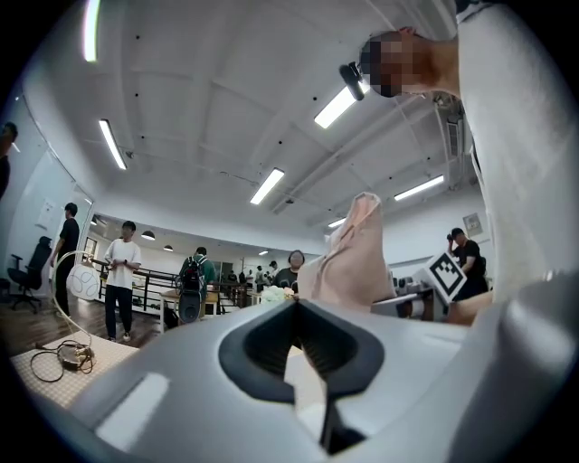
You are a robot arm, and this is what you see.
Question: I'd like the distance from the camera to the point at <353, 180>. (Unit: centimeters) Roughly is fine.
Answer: It's about 308 centimeters away.

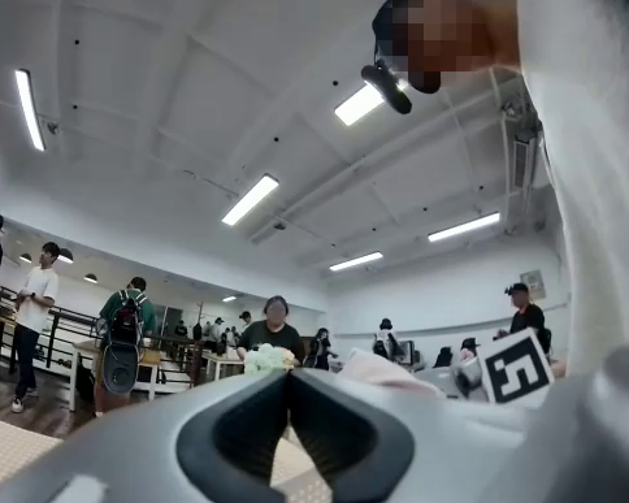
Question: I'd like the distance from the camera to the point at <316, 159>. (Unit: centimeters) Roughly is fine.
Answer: It's about 272 centimeters away.

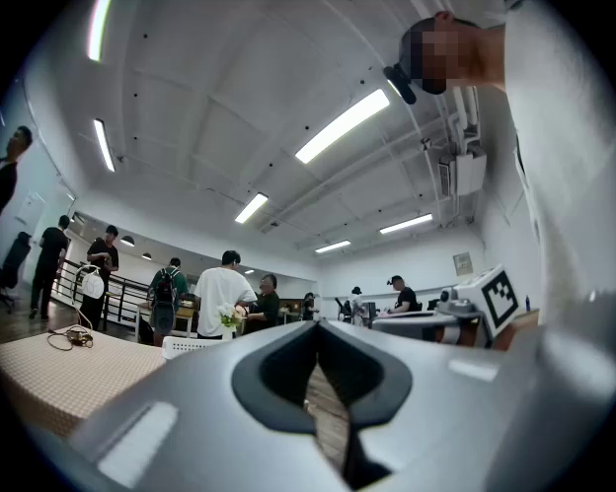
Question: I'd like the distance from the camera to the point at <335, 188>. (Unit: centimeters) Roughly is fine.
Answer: It's about 286 centimeters away.

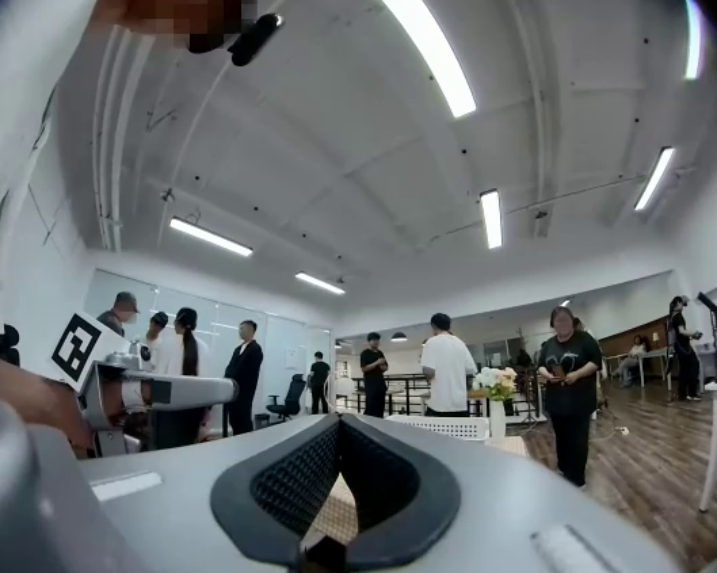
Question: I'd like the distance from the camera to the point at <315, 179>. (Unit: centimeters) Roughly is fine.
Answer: It's about 272 centimeters away.

